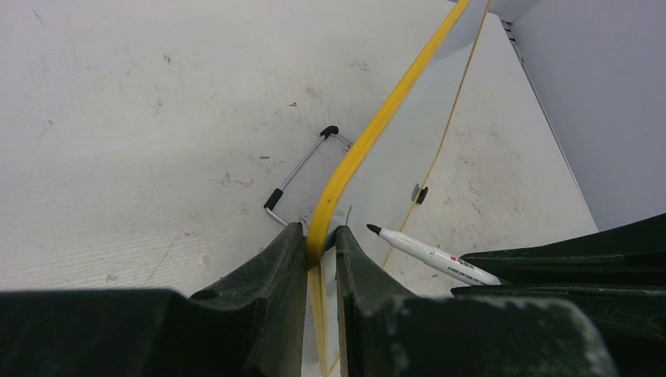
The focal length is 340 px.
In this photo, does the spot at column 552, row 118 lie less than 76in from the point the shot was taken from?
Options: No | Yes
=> Yes
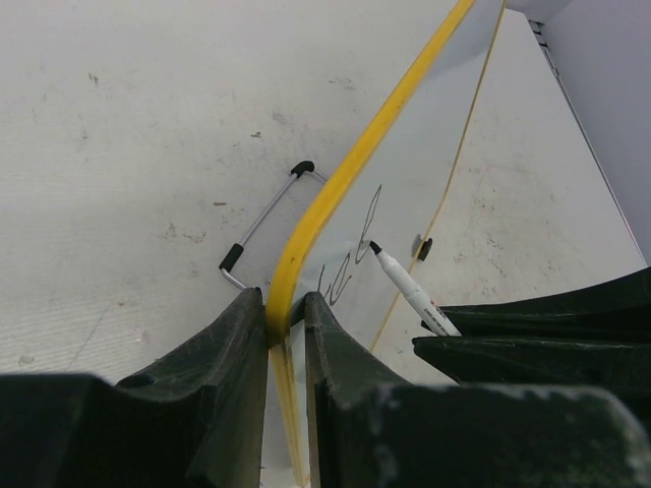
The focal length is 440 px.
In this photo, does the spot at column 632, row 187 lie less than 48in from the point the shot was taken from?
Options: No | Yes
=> Yes
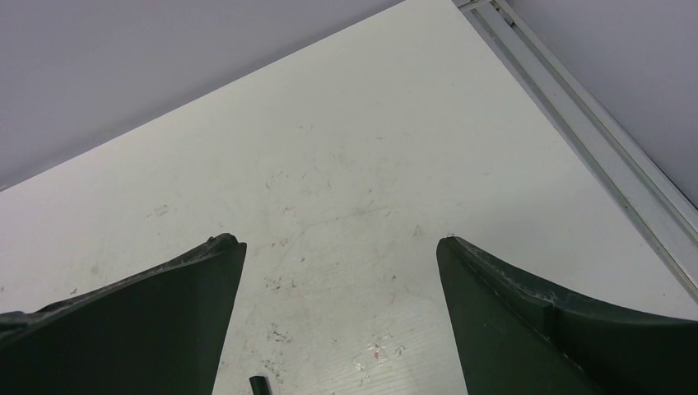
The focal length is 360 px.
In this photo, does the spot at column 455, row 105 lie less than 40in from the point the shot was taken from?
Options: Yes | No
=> Yes
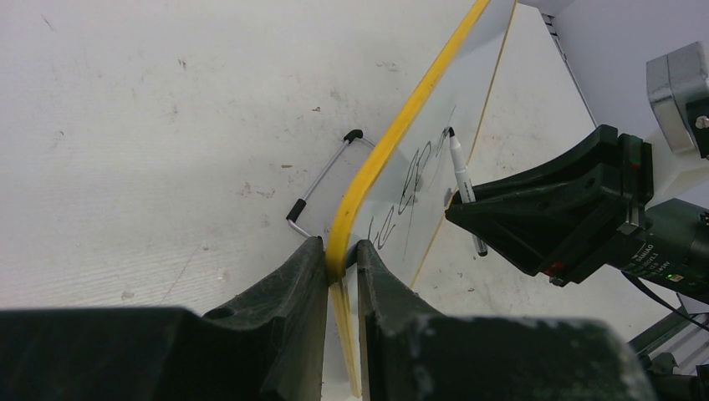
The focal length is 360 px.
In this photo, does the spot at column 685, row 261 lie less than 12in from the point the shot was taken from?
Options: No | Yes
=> Yes
